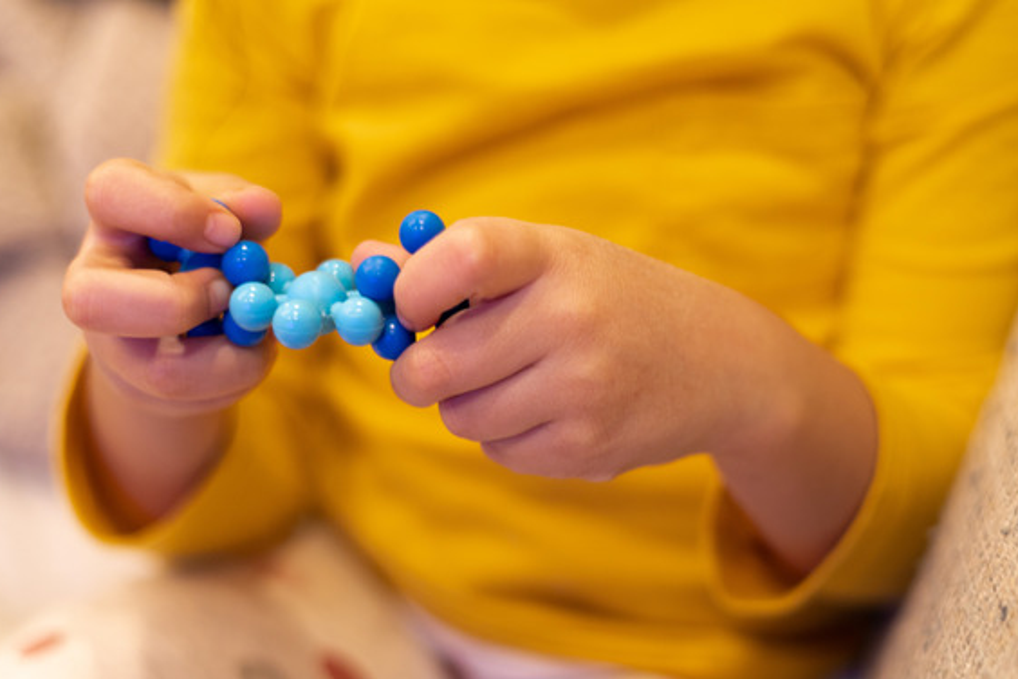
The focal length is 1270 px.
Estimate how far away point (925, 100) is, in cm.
39.8
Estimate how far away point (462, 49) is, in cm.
40.2
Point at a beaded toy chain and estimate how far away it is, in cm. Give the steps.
Position in the image: (309, 295)
Edges: (161, 259), (392, 291)
Size in pixels = √((392 - 161)² + (291 - 259)²) = 233 px
Actual size ≈ 5.0 cm
Distance = focal length · actual size / size in pixels = 1270 · 5.0 / 233 = 27.3 cm
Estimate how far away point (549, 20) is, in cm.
39.8
